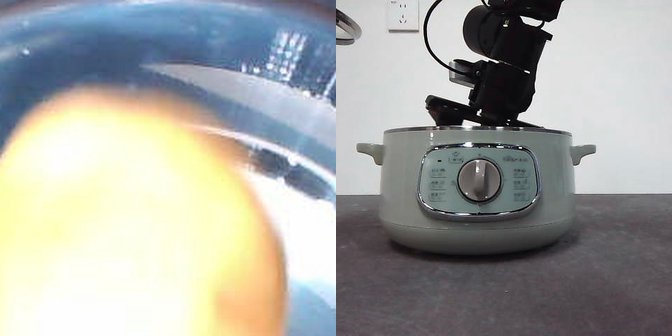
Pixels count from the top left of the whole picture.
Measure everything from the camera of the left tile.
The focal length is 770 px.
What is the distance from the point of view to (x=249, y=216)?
103 millimetres

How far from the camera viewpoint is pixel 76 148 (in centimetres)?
9.9

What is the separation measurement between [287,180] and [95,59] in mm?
51

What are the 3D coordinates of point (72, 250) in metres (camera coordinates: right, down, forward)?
(-0.011, 0.010, 0.092)

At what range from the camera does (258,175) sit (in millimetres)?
169

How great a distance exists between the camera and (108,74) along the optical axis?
15.2cm

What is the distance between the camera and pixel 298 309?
0.167 metres

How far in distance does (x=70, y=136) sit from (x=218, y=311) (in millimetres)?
29

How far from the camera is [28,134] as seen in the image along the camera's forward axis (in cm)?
10.2

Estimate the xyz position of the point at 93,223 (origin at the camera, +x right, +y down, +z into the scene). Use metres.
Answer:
(-0.009, 0.007, 0.095)

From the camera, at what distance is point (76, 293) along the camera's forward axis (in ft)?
0.294

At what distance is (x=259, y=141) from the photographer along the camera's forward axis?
166 millimetres

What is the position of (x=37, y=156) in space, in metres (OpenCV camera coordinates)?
(-0.017, -0.002, 0.099)

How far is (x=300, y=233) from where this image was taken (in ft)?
0.567
